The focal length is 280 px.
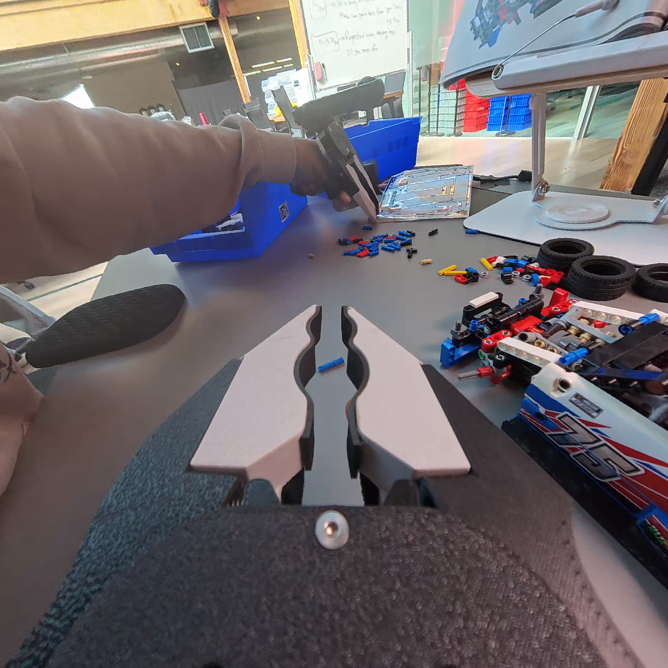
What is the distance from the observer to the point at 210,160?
1.115ft

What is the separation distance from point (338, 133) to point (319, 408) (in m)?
0.415

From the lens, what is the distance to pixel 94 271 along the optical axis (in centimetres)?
282.1

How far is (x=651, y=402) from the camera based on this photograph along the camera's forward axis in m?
0.126

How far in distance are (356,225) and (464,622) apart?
510 mm

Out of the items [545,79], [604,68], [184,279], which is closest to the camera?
[604,68]

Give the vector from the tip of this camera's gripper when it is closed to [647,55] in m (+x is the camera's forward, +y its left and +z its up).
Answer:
(0.065, -0.244, 0.202)

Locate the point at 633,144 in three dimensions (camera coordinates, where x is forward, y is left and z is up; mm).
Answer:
(1736, -1856, 1171)

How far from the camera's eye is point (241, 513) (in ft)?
0.169

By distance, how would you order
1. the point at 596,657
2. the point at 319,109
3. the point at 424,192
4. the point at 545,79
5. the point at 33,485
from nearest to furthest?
the point at 596,657 < the point at 33,485 < the point at 545,79 < the point at 319,109 < the point at 424,192

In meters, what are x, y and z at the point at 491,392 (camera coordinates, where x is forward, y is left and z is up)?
(0.200, -0.113, -0.042)

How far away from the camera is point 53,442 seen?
245mm

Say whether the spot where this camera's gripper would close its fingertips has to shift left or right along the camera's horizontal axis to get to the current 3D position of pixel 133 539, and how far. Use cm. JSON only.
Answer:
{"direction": "left", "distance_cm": 3.7}

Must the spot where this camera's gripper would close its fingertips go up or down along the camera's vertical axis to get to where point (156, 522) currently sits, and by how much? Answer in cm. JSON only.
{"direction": "down", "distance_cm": 5.1}

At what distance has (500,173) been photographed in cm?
262.4

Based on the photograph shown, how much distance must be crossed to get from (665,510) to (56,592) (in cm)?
30.6

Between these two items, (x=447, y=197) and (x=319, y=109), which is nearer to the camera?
(x=319, y=109)

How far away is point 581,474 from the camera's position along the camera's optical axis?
0.483 ft

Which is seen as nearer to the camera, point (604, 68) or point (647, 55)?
point (647, 55)

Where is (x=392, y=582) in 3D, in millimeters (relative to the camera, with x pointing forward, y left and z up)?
(44, -9, -39)

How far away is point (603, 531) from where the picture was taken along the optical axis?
0.134 metres

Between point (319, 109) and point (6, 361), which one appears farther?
point (319, 109)

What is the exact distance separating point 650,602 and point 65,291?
3.530 m

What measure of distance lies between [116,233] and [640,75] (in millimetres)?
518

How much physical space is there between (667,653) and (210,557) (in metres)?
0.177

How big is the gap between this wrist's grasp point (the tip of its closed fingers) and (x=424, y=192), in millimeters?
458

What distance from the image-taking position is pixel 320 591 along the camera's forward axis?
4.3 centimetres
